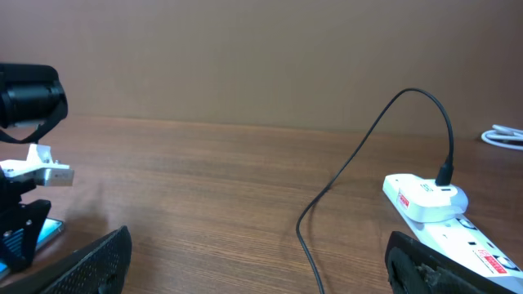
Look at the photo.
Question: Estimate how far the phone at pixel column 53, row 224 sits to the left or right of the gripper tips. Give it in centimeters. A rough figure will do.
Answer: left by 27

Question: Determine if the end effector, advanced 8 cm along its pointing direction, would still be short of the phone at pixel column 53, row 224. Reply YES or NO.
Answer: YES.

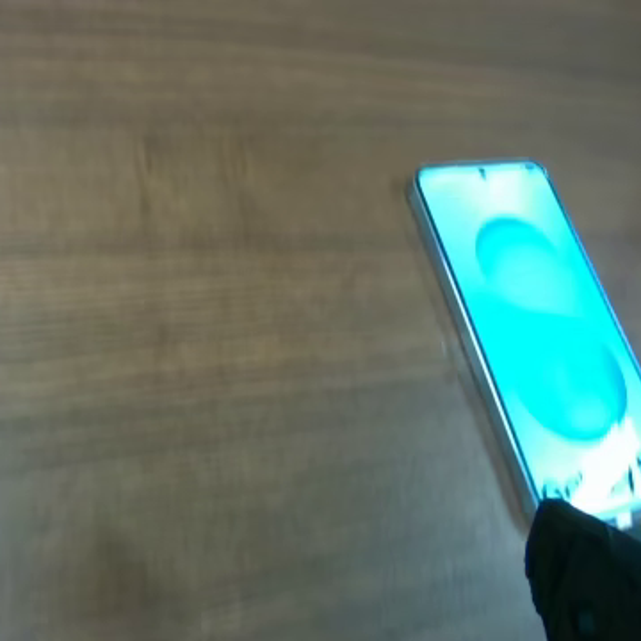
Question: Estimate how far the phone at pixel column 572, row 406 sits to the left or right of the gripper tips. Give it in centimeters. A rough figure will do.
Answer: right by 12

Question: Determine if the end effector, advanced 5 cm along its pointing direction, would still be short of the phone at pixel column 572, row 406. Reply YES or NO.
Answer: YES.

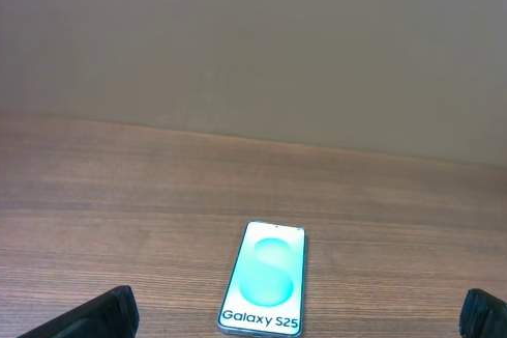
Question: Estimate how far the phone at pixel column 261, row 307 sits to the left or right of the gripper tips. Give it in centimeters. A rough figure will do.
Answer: left by 4

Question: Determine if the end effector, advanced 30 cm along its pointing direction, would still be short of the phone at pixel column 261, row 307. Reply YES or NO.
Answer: NO.

